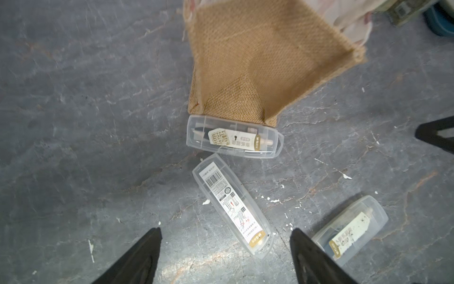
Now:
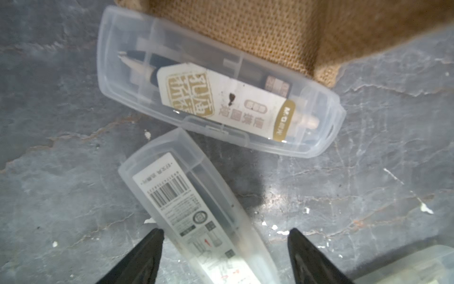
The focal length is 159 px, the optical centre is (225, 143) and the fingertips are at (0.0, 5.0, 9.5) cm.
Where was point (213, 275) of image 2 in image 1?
[236, 223]
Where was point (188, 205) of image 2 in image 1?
[222, 184]
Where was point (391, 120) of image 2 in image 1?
[308, 135]
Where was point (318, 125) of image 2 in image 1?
[272, 142]
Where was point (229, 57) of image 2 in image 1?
[232, 123]
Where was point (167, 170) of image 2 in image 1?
[212, 169]
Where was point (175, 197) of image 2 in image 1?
[216, 181]
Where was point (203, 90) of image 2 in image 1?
[225, 136]
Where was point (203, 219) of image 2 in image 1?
[229, 191]
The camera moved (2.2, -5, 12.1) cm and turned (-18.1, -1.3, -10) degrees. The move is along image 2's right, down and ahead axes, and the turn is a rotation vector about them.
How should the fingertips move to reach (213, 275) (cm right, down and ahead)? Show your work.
Same point in image 1: (236, 223)
Lens distortion: small
With the camera's turn undone = (236, 223) rotated by (18.1, 1.3, 10) degrees = (230, 168)
Parallax in y = 168 - 275 = -107 px
Pixels from centre = 168 - 143 = 25 px
Depth = (focal length · move down - pixels from centre · move ahead) / parallax = (159 · (-5) - 25 · 12.1) / (-107) = (-795 - 302.5) / (-107) = -1097.5 / (-107) = 10.3 cm
Right of the camera ≈ -0.8 cm
Down from the camera ≈ 8.0 cm
Offset = (right, down, depth) - fingertips = (-0.8, 8.0, 10.3) - (0.0, 5.0, 9.5) = (-0.8, 3.0, 0.8) cm
Between the fingers? no
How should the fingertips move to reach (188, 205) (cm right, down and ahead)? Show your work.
Same point in image 1: (222, 184)
Lens distortion: small
With the camera's turn undone = (222, 184) rotated by (18.1, 1.3, 10) degrees = (223, 132)
Parallax in y = 132 - 205 = -73 px
Pixels from centre = 132 - 143 = -11 px
Depth = (focal length · move down - pixels from centre · move ahead) / parallax = (159 · (-5) - (-11) · 12.1) / (-73) = (-795 - (-133.1)) / (-73) = -661.9 / (-73) = 9.1 cm
Right of the camera ≈ -2.1 cm
Down from the camera ≈ 3.3 cm
Offset = (right, down, depth) - fingertips = (-2.1, 3.3, 9.1) - (0.0, 5.0, 9.5) = (-2.1, -1.7, -0.4) cm
Between the fingers? maybe
